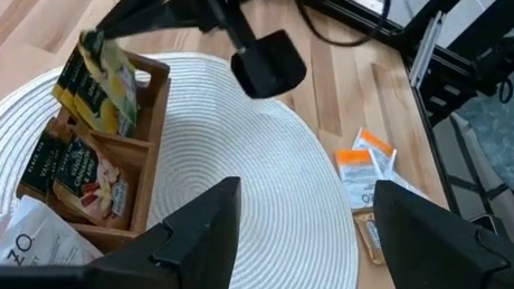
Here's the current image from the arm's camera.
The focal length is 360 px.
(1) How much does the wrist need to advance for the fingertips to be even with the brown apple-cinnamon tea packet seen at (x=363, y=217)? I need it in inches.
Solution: 11.0 in
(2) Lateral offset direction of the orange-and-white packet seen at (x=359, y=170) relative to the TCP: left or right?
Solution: right
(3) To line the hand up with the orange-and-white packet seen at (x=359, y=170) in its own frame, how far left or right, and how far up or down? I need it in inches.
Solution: 3.5 in to the right, 5.9 in down
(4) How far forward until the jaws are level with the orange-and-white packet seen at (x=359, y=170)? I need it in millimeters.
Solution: 331 mm
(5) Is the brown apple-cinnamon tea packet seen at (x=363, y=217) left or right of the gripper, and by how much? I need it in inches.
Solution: 3.4 in to the right
